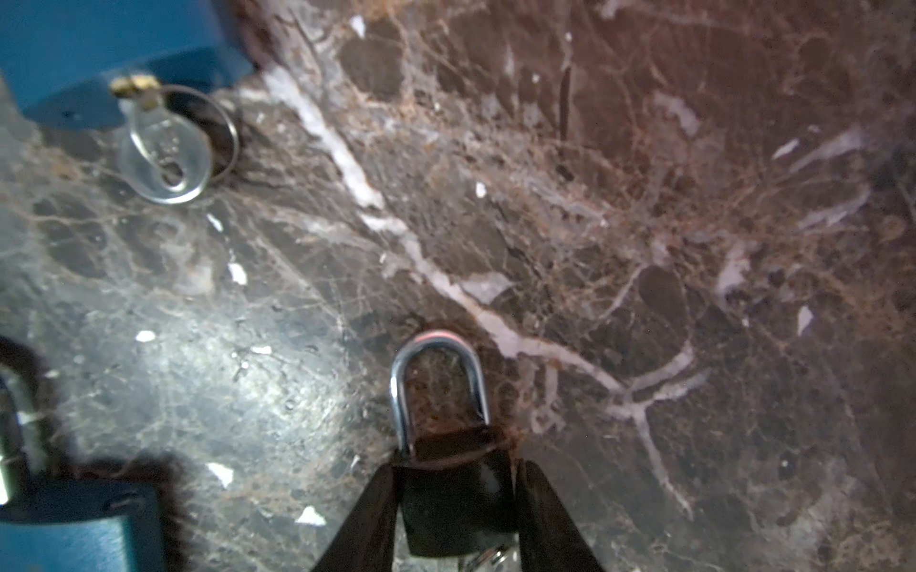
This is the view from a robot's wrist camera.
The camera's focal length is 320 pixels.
the black padlock @ (x=453, y=495) lateral displacement - Right 0.1 cm.
L/R offset to the key @ (x=163, y=148) - Left 6.1 cm.
axial distance tip to the key @ (x=163, y=148) - 1.4 cm.
